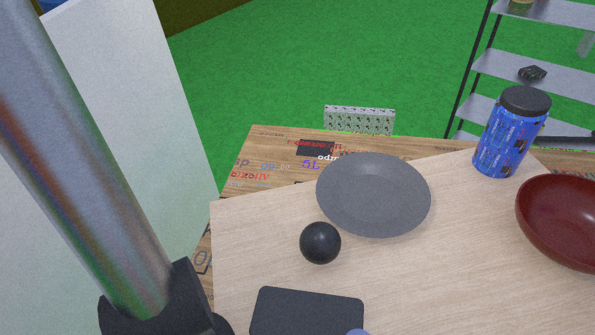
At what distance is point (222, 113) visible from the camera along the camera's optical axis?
2.376 m

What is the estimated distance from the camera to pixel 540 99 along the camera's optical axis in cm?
51.2

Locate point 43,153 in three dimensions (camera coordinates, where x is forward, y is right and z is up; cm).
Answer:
(20.1, -15.2, 0.9)

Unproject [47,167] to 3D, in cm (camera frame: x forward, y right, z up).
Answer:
(20.5, -15.2, 0.0)

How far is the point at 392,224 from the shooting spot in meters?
0.538

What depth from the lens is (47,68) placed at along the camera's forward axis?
19.5cm

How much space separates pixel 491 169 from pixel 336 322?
38.2cm

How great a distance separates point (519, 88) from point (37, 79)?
611mm

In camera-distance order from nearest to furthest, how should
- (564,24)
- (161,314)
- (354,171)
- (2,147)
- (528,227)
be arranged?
(2,147), (161,314), (528,227), (354,171), (564,24)

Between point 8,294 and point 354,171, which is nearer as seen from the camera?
point 8,294

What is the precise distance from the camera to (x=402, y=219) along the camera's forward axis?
0.543m

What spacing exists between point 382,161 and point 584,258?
32.5 centimetres

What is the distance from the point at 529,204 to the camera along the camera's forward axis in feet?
1.774

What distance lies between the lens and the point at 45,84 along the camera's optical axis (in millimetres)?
193

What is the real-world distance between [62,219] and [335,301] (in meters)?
0.347

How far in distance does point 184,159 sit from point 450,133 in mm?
1794

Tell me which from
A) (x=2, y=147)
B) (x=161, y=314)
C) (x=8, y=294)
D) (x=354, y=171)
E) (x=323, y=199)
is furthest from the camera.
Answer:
(x=354, y=171)

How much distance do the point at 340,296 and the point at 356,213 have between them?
0.147 metres

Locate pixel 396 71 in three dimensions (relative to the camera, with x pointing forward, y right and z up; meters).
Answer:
(2.638, 0.771, 0.750)

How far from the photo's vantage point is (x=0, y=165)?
37.9 cm

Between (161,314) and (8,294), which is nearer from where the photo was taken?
(161,314)

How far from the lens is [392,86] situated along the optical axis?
8.174 ft
